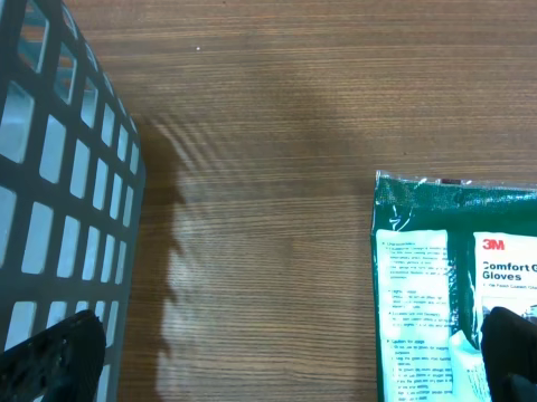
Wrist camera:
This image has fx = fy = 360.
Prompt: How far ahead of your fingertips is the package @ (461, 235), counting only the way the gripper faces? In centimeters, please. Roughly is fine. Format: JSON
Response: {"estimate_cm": 16}

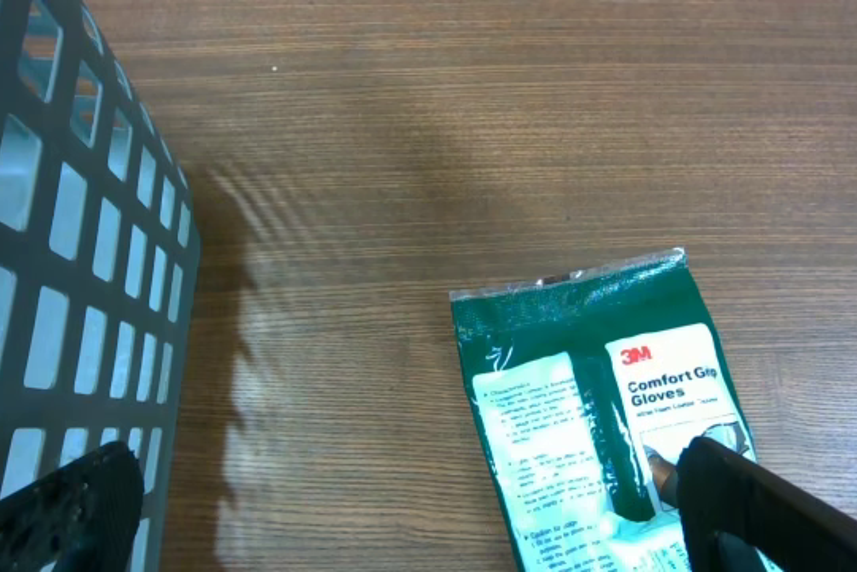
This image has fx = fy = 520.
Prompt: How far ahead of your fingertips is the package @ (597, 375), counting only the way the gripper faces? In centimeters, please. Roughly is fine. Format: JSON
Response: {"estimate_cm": 14}

